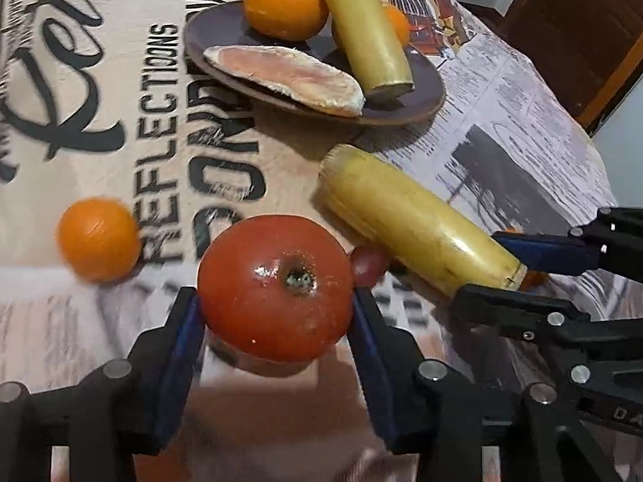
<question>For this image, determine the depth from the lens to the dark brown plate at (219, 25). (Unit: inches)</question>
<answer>about 10.7 inches</answer>
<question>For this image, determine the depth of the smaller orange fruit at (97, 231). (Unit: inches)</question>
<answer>about 5.5 inches</answer>
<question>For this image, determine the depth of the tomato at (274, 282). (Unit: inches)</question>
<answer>about 3.9 inches</answer>
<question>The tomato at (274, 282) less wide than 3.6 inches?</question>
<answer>yes</answer>
